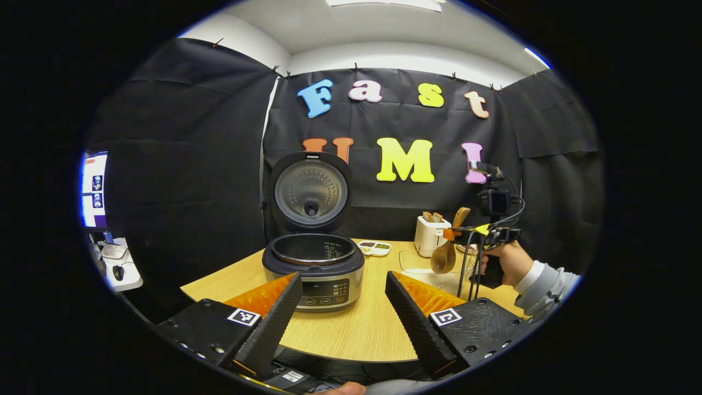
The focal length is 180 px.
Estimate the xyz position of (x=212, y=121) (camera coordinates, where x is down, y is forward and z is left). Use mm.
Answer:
(-501, 661, 783)

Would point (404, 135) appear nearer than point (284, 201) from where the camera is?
No

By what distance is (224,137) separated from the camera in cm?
75.7

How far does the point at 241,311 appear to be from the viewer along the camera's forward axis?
6.2cm

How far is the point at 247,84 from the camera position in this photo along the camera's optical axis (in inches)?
30.16

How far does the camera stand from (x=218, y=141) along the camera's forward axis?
2.406 ft

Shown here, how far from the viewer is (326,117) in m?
0.986

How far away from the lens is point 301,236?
451 mm

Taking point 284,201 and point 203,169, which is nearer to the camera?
point 284,201

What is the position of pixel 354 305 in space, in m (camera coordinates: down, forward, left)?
(0.271, 0.329, -0.008)

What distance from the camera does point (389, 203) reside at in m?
0.935

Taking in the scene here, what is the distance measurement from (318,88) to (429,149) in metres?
0.889

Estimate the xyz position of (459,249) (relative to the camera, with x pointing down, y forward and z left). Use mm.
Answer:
(245, 626, -469)

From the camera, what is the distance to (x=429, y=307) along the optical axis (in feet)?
0.263

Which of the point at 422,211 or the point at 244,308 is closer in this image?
the point at 244,308

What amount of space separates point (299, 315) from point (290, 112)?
4.066 ft

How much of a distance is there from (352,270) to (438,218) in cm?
50.1

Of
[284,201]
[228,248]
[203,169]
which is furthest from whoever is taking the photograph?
[228,248]

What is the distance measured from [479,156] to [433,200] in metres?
0.440

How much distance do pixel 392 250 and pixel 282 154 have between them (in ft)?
2.875

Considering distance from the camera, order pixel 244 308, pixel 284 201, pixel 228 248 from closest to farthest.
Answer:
pixel 244 308 → pixel 284 201 → pixel 228 248

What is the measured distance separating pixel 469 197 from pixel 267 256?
3.380 feet

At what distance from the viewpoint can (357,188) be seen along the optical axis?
95.8cm
